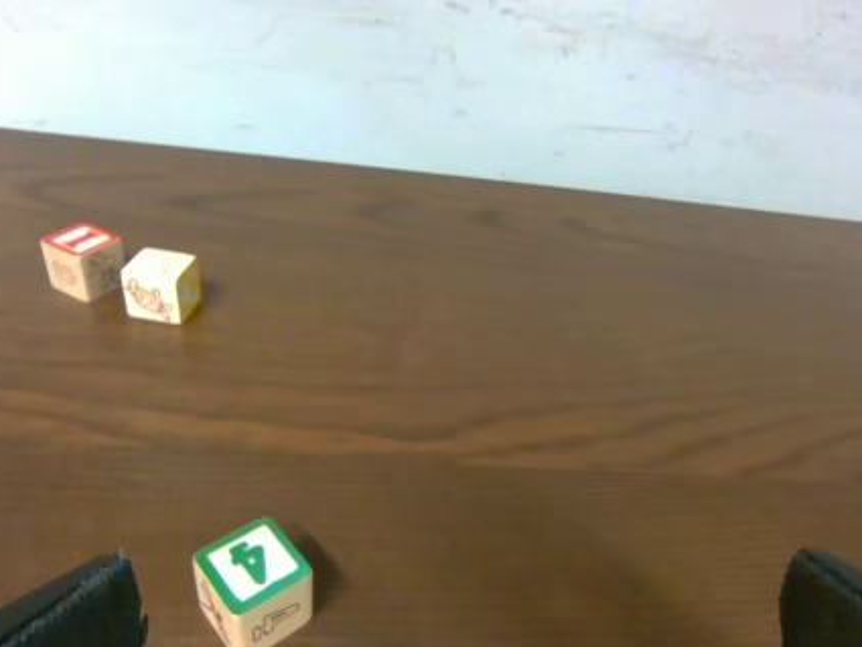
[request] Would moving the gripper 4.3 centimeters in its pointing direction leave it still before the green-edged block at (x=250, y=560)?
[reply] yes
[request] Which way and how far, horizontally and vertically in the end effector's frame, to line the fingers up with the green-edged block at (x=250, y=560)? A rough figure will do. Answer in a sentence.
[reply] It's 7 centimeters left and 8 centimeters down.
